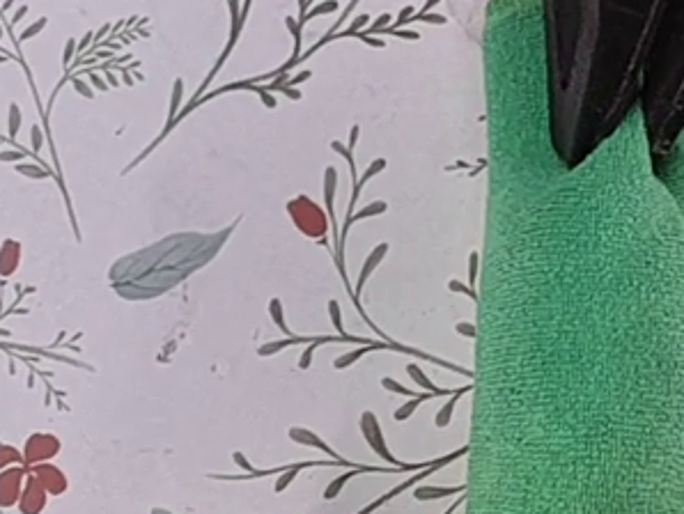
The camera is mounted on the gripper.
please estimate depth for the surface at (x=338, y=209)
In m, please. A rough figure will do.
0.18m
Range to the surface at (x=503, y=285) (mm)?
148mm
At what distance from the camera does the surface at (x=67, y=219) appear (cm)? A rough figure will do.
17cm
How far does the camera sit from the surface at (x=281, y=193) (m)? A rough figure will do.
0.18m
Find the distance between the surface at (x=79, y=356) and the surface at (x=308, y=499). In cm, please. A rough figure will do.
6cm
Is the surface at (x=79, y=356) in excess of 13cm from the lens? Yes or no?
Yes
